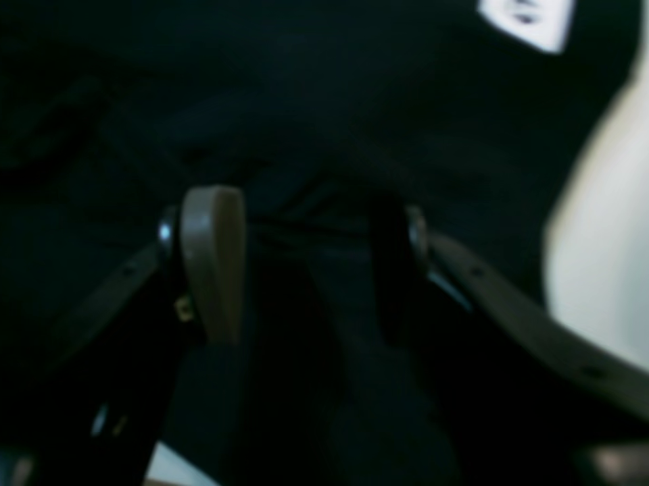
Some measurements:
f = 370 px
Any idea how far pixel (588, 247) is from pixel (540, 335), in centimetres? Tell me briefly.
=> 13.0 centimeters or so.
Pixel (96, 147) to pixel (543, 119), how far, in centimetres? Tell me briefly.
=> About 17.9 centimeters.
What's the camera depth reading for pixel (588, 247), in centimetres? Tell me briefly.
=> Depth: 16.5 centimeters.
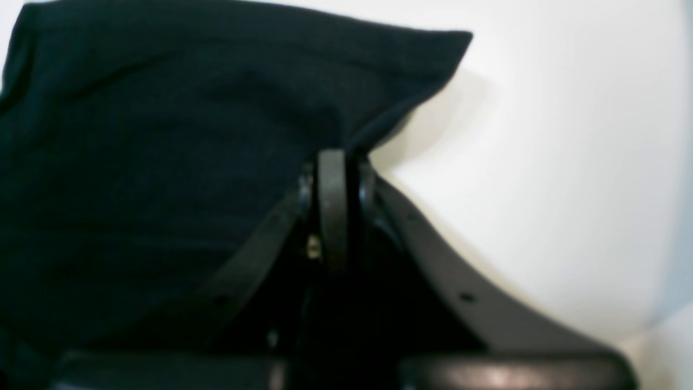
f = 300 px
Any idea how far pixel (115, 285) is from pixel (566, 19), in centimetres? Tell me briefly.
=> 22.0 centimeters or so.
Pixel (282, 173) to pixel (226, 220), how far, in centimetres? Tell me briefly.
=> About 3.1 centimeters.
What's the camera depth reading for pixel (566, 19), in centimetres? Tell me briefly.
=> Depth: 12.3 centimeters.
